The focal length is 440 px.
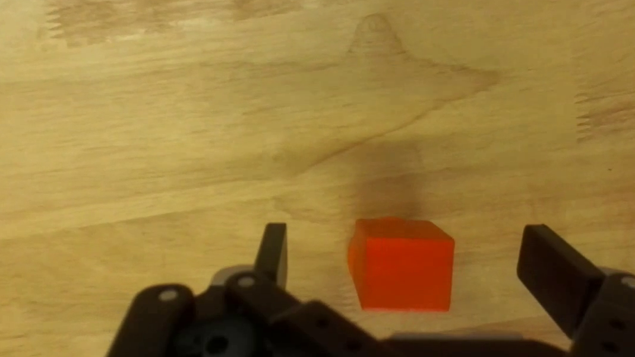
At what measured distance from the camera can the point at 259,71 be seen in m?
0.189

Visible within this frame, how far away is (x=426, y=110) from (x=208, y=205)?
0.346 ft

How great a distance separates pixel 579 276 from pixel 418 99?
3.82 inches

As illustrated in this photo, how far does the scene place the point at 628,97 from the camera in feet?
0.630

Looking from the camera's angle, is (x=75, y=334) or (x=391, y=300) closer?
(x=391, y=300)

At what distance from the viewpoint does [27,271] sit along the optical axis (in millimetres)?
198

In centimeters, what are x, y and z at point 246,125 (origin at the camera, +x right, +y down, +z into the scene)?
(-3.1, -2.3, 19.2)

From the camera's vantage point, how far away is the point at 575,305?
0.126 m

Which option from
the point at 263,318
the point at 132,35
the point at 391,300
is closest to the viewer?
the point at 263,318

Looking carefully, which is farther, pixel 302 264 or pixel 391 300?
pixel 302 264

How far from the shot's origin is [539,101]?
192mm

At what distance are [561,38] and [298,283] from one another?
0.520ft

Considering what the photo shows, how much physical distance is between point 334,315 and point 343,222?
4.11 inches

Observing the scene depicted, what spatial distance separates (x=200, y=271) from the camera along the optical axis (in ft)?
0.652

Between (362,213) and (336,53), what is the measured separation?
0.234 feet

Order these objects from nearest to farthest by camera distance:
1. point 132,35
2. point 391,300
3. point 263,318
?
point 263,318 < point 391,300 < point 132,35

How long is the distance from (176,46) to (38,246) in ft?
0.359

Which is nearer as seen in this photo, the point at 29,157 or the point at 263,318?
the point at 263,318

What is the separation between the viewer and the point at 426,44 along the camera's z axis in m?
0.189

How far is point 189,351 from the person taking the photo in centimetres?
10.7

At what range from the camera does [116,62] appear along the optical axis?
0.618 feet

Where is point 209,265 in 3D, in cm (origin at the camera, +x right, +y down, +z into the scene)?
(-4.9, 4.0, 19.9)

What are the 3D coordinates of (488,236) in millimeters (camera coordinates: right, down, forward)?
(78, 27, 198)
